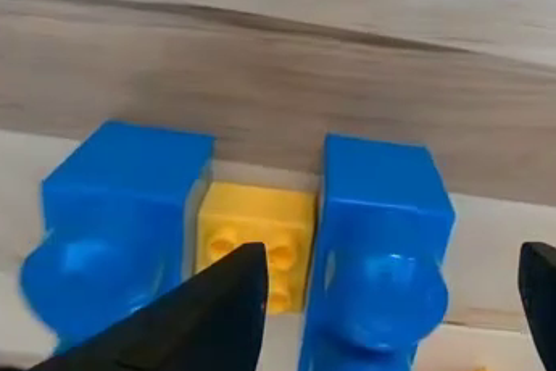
Relative to the gripper, where exactly is the blue block at (123, 191): left/right, above/below, ahead/behind? Reply in plain English.
The move that takes the tool tip to the blue block at (123, 191), in its own frame, is 6.2cm left, 1.0cm up and 1.4cm forward.
How far must I push the gripper forward so the fingertips line up with the yellow block at (248, 213)? Reply in plain English.
The forward offset of the yellow block at (248, 213) from the gripper's fingertips along the gripper's pointing direction is 3.7cm.
Left or right: where is the yellow block at (248, 213) relative to the jaws? Reply in plain English.
Relative to the gripper, the yellow block at (248, 213) is on the left.
